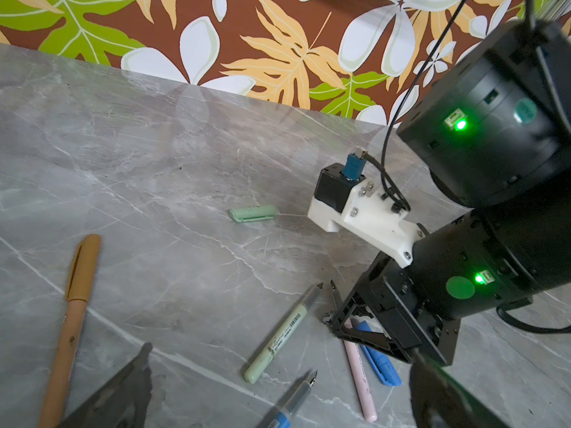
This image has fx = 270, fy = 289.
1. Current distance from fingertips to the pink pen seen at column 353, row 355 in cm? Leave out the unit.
17.8
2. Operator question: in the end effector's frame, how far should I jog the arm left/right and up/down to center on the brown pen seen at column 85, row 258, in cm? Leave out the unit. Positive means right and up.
[-15.6, -3.5]
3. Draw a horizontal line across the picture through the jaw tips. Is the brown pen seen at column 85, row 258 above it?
yes
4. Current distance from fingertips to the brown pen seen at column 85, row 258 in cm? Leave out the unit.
20.1
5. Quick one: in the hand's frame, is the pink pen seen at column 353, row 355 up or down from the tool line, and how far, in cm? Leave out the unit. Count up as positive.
-12.5
